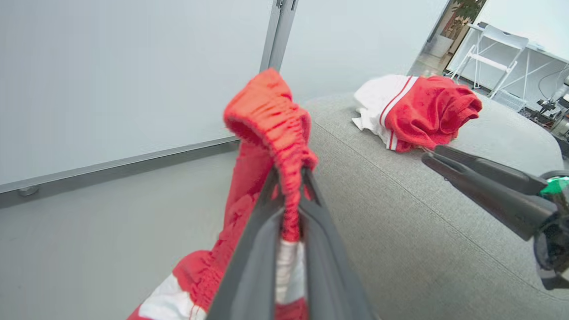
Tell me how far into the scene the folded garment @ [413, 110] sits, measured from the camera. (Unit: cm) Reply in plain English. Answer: The folded garment @ [413, 110] is at a depth of 39.7 centimetres.
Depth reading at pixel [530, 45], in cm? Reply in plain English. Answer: Pixel [530, 45] sits 294.7 centimetres from the camera.
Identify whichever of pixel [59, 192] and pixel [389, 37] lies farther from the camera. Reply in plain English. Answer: Depth comparison of pixel [59, 192] and pixel [389, 37]: the farther is pixel [389, 37].
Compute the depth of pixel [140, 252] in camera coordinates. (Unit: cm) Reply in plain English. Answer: In camera coordinates, pixel [140, 252] has a depth of 49.6 centimetres.
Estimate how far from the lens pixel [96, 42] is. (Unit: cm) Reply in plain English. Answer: Looking through the camera, pixel [96, 42] is about 46.3 centimetres away.
